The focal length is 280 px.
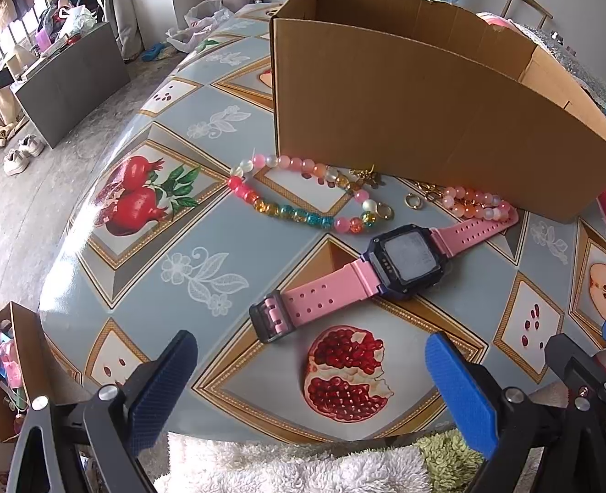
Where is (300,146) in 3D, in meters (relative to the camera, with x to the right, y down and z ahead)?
(-0.002, -0.070, 0.190)

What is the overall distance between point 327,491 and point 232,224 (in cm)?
17.6

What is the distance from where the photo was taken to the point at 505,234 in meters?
0.19

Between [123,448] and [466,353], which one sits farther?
[466,353]

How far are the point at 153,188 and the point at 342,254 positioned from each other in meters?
0.15

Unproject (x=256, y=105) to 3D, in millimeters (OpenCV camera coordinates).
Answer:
(-44, -132, 240)

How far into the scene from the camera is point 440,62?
0.11 m

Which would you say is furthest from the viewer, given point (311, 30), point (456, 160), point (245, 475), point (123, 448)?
point (456, 160)

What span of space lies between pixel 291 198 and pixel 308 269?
0.05 meters

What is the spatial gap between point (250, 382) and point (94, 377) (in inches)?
4.25

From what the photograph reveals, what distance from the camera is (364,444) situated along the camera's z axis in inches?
5.11

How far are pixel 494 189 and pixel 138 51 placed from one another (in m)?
1.93

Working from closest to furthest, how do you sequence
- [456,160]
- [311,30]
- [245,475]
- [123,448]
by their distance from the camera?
[123,448] < [311,30] < [245,475] < [456,160]

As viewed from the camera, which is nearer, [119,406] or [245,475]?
[119,406]

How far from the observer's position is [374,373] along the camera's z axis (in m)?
0.14

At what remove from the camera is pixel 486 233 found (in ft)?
0.59

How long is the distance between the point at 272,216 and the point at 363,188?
0.07 m

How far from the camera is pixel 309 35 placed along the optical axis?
114 mm

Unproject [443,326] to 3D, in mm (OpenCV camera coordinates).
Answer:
(85, 48, 152)

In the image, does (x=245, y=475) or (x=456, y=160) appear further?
(x=456, y=160)

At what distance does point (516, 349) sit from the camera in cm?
14.3

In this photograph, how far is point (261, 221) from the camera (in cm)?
18.2

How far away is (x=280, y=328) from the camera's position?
0.468 ft
